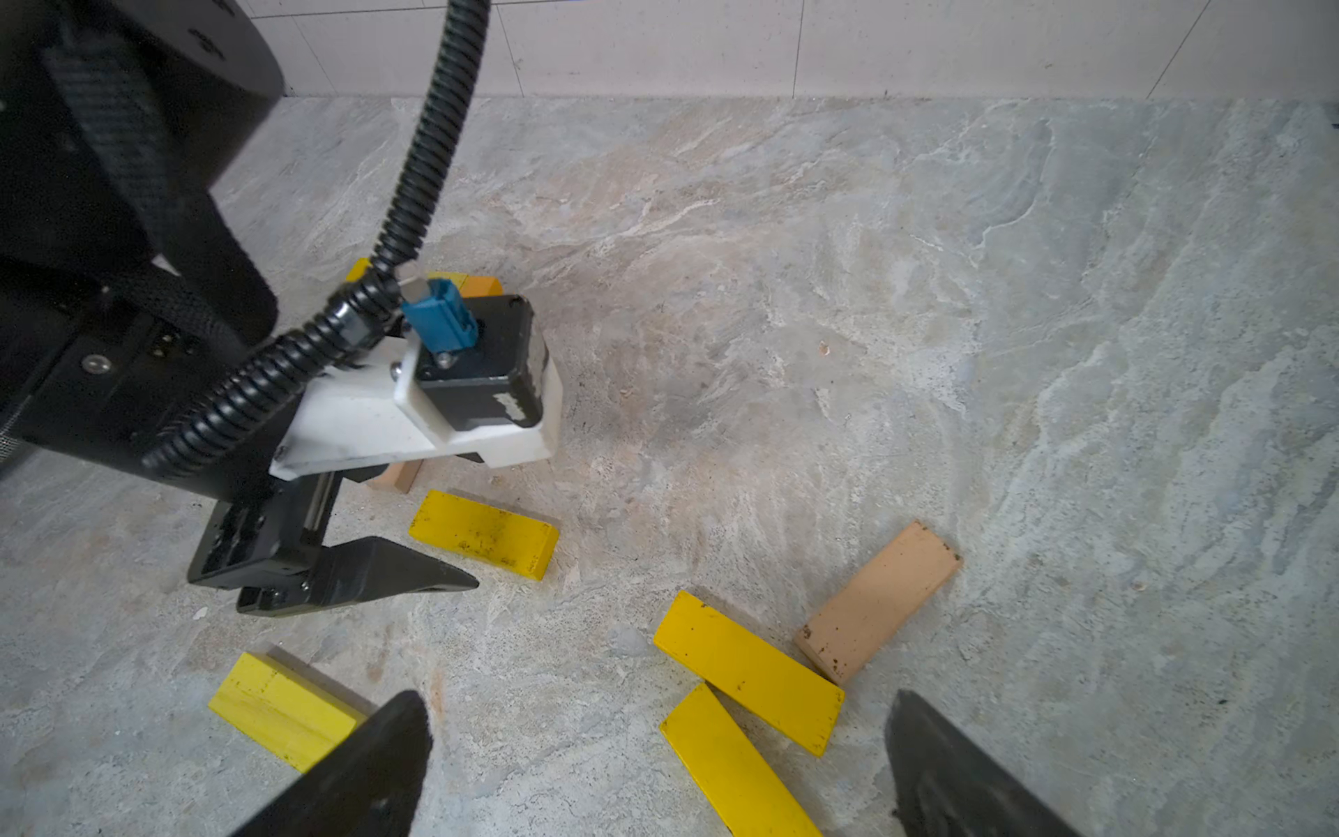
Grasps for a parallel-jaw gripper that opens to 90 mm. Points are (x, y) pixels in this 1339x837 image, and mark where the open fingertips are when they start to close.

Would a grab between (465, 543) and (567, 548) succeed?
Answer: No

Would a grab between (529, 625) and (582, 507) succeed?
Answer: No

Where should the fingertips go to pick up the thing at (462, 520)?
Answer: [[465, 579], [502, 496]]

